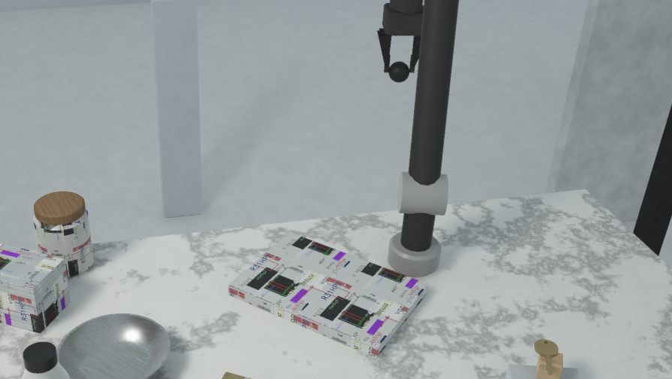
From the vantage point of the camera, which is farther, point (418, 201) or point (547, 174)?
point (547, 174)

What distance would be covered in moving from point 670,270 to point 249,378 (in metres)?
0.659

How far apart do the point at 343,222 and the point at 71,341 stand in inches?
17.91

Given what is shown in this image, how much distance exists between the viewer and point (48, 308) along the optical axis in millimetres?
971

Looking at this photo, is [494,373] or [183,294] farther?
[183,294]

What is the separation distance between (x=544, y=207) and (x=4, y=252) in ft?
2.676

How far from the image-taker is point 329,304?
1.022 meters

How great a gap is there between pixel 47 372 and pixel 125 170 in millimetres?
1819

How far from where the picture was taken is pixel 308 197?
8.014 feet

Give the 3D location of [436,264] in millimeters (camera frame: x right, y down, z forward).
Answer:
(140, 106, 1114)

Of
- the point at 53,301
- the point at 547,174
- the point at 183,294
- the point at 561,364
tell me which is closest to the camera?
the point at 561,364

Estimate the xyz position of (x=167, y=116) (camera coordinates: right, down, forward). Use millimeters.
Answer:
(-453, -196, 2134)

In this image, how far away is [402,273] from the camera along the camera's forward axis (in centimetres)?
111.0

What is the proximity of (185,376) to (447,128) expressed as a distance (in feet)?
7.014

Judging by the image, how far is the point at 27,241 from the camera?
2155mm

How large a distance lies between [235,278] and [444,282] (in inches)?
11.37

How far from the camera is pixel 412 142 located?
1.054m

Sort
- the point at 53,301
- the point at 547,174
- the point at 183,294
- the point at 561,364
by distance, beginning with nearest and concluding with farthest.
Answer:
1. the point at 561,364
2. the point at 53,301
3. the point at 183,294
4. the point at 547,174

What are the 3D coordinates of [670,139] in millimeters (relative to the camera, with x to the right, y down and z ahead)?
(689, -102, 1634)

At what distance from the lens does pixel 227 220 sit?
2.306 meters

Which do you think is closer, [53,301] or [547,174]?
[53,301]

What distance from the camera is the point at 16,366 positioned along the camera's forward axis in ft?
3.005

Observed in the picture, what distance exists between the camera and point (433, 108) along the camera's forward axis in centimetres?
102.5
